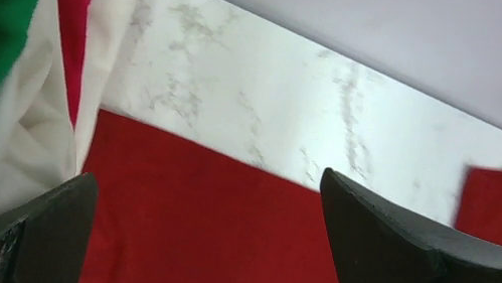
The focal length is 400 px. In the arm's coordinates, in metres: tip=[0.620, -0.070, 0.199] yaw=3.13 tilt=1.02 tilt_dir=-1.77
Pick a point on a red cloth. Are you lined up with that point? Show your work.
Red cloth: pixel (208, 273)
Where the gripper would land if lowered vertically: (145, 180)
Offset right in the image ~ 0.053 m
Offset up in the image ~ -0.076 m
Image right, in the arm's axes = (cos(yaw), sin(yaw)) = (cos(3.13), sin(3.13)) = (-1.000, 0.012)
Image up, in the arm's axes = (-sin(yaw), cos(yaw)) = (-0.012, -1.000)
Move = offset right * image right + offset up * image up = 0.053 * (-1.000, 0.012) + (-0.076) * (-0.012, -1.000) = (-0.052, 0.077) m
Target = tip + move = (0.620, -0.070) + (-0.052, 0.077) = (0.568, 0.007) m
Distance to move = sqrt((-0.052)**2 + 0.077**2) = 0.093 m
Lined up (within 0.02 m)? 0.093 >= 0.02, so no
